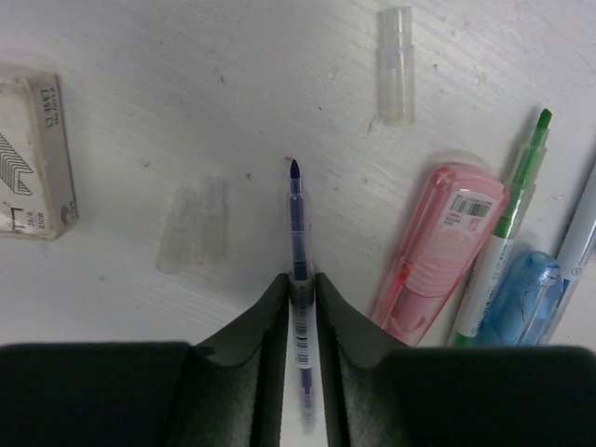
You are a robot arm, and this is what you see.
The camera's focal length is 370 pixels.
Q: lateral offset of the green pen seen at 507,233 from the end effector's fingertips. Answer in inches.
right by 3.0 in

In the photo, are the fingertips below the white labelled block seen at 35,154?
yes

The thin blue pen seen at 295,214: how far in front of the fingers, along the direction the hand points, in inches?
0.3 in

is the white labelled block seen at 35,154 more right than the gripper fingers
no

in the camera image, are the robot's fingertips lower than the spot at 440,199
yes

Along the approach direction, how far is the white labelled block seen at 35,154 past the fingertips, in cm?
0.6 cm

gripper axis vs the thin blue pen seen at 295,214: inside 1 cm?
no

